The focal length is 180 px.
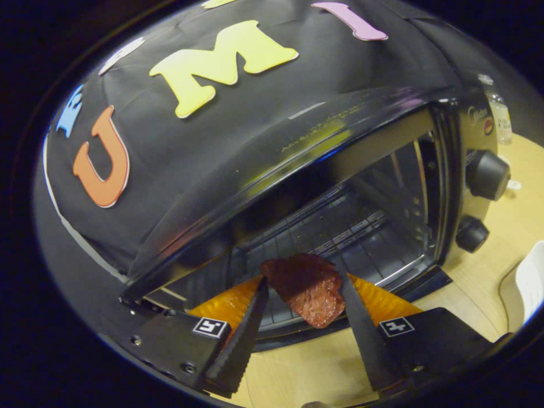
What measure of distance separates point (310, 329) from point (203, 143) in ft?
1.526

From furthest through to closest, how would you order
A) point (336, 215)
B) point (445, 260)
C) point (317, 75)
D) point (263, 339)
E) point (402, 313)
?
point (317, 75), point (336, 215), point (263, 339), point (445, 260), point (402, 313)

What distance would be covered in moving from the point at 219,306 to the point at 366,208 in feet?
0.690

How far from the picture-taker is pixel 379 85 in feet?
1.158

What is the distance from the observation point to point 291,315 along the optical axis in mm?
155

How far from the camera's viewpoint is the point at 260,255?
261 mm

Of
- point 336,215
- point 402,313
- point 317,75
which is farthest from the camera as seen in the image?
point 317,75

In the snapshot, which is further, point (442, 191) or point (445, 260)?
point (445, 260)

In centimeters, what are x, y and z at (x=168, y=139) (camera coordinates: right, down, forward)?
(-28.3, -18.9, 39.4)

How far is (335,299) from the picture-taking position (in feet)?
0.392

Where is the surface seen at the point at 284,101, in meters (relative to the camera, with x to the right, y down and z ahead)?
(0.016, -0.290, 0.382)

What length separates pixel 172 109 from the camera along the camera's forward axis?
1.193 feet

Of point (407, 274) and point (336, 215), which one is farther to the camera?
point (336, 215)

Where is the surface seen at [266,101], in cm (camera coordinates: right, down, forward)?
(-2.7, -28.8, 38.1)

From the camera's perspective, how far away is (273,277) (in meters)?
0.163

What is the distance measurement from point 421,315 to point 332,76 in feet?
1.806

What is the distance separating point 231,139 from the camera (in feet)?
1.355

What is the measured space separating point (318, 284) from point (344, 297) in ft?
0.087

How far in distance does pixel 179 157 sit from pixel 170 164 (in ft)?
0.109

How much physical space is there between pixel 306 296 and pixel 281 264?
0.152 ft

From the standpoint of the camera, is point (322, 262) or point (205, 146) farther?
point (205, 146)

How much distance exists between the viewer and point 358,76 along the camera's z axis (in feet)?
1.124

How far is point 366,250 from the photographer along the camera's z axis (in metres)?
0.172
